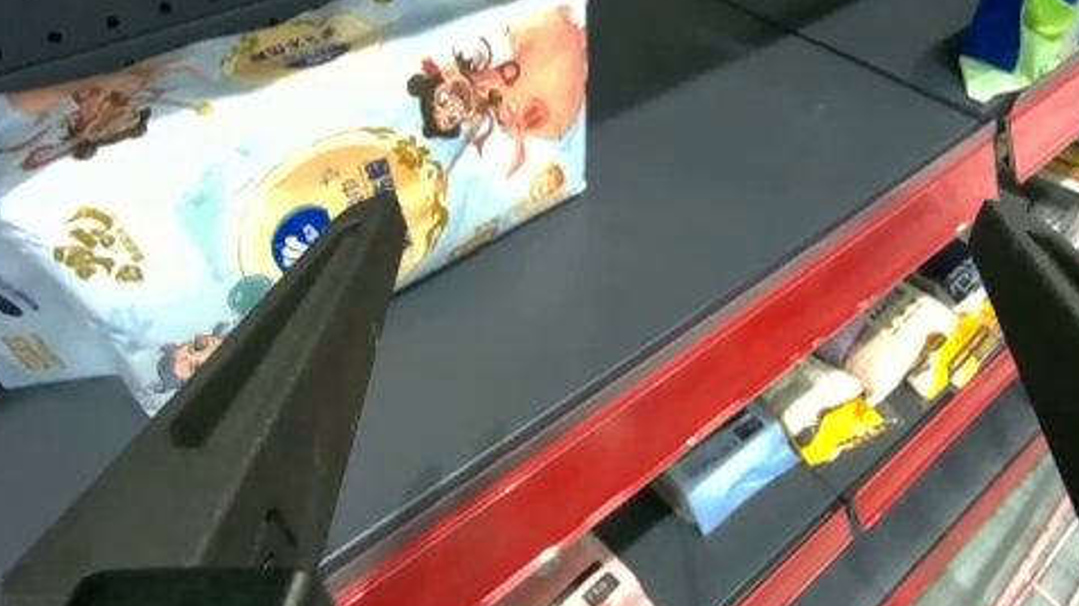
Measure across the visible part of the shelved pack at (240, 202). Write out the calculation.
Real span ≈ 19.9 cm
Edges: (36, 261), (584, 104)
Span in the image = √((584 - 36)² + (261 - 104)²) = 570 px
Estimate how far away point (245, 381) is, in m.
0.090
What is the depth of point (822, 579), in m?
1.013
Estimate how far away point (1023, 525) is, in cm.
115.3
